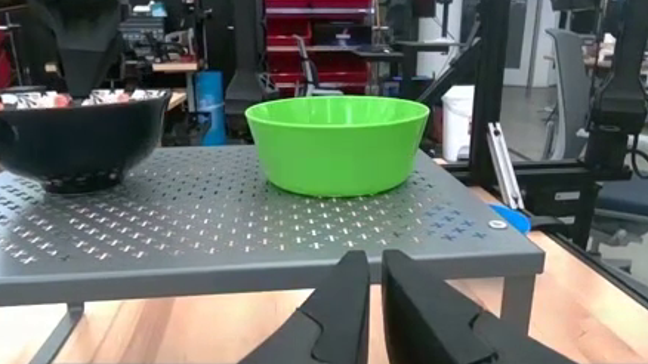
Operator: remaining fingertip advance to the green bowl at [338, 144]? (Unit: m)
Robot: 0.162
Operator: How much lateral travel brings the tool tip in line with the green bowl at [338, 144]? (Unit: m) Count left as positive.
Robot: 0.008
